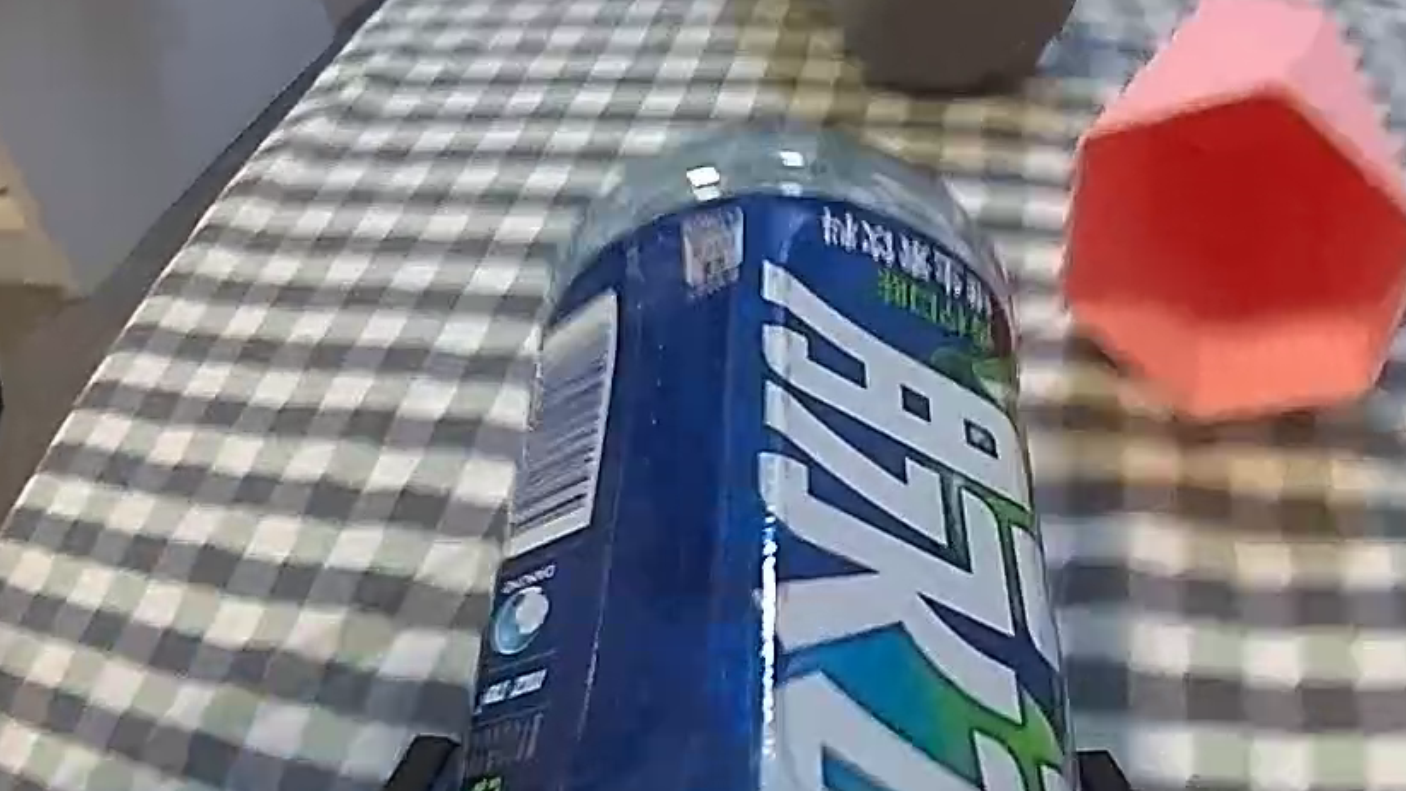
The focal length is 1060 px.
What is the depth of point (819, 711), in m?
0.085
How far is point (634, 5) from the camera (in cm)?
30.7
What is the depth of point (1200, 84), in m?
0.153
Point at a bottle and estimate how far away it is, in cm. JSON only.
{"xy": [766, 785], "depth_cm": 8.1}
